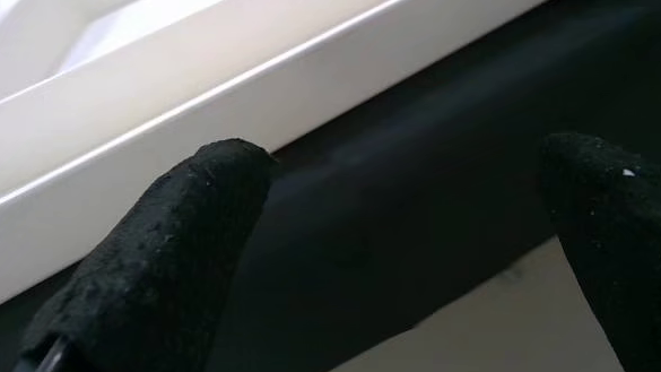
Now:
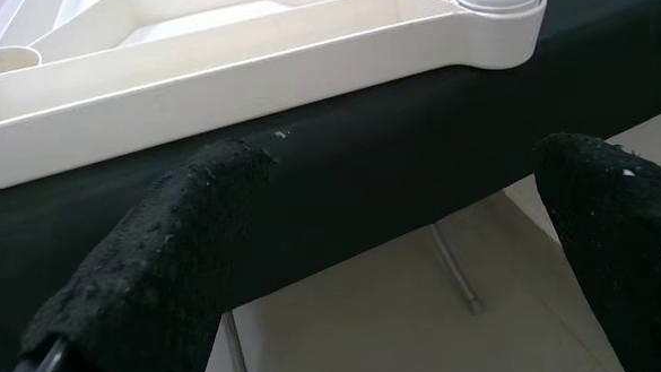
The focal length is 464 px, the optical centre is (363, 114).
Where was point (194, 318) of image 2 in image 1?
on the gripper
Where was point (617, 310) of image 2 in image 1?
on the gripper
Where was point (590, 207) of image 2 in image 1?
on the gripper
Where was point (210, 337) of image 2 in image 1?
on the gripper
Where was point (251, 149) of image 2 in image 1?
on the gripper
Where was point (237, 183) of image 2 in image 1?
on the gripper
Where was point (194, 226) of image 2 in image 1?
on the gripper
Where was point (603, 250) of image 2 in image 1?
on the gripper
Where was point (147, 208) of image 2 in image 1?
on the gripper
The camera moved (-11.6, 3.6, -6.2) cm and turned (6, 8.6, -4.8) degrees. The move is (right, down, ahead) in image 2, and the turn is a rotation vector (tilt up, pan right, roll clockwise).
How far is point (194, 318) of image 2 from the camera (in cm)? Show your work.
In image 1: it moves with the camera, so can't triangulate
Depth ≈ 6.7 cm
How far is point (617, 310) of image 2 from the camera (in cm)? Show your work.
In image 1: it moves with the camera, so can't triangulate
Depth ≈ 7.2 cm
